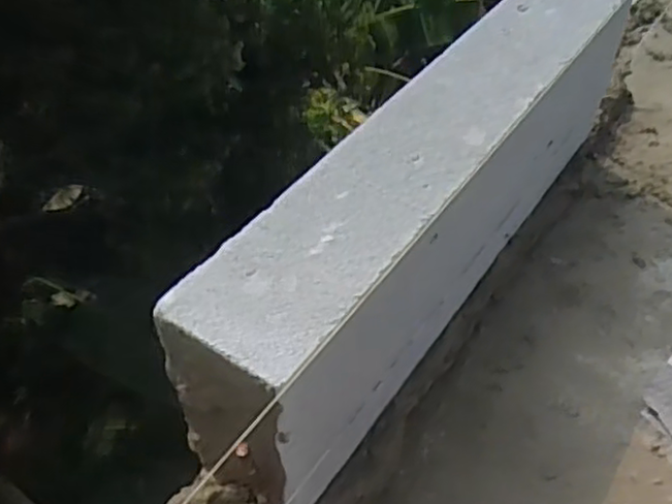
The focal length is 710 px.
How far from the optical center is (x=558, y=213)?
2.648ft

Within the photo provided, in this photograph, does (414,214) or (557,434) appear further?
(557,434)

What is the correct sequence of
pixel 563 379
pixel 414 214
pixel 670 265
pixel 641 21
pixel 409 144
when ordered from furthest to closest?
pixel 641 21 → pixel 670 265 → pixel 563 379 → pixel 409 144 → pixel 414 214

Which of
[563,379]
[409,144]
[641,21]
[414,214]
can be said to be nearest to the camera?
[414,214]

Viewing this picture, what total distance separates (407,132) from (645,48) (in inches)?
30.03

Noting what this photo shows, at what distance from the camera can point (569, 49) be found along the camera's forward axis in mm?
640

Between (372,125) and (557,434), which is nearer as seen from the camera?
(372,125)

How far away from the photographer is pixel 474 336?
702 mm

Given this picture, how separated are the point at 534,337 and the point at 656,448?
0.496 feet

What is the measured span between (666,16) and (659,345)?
28.82 inches

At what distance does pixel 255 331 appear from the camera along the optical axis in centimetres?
42.3

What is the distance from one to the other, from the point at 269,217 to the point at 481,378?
301mm

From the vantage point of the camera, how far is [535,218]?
77.2cm

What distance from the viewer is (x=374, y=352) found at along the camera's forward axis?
0.50 m

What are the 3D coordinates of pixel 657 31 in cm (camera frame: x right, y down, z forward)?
(54.2, -37.3, 115.3)

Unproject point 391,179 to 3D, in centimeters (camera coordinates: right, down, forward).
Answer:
(4.1, -5.3, 51.6)

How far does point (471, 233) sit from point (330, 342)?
21.4 centimetres

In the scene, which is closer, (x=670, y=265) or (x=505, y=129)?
(x=505, y=129)

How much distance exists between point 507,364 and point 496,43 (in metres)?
0.31

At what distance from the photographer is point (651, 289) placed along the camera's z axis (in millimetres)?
760

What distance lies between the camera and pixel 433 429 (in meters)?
0.64

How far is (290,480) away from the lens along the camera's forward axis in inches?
19.02

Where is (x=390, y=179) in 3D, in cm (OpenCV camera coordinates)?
(4.0, -5.3, 51.6)
